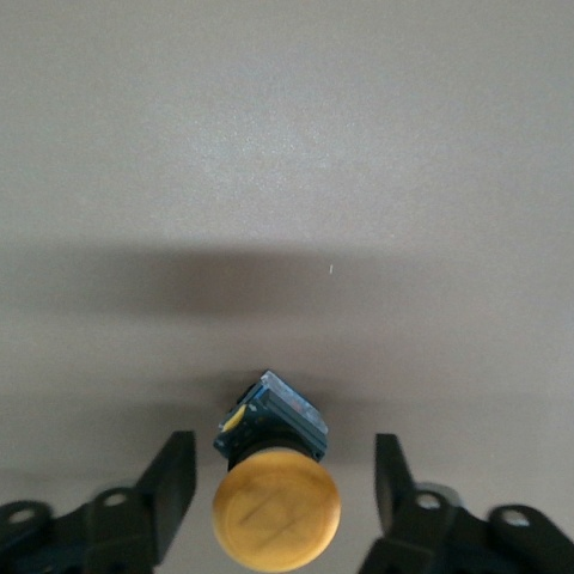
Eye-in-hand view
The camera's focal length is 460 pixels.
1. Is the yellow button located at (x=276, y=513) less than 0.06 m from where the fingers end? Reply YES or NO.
YES
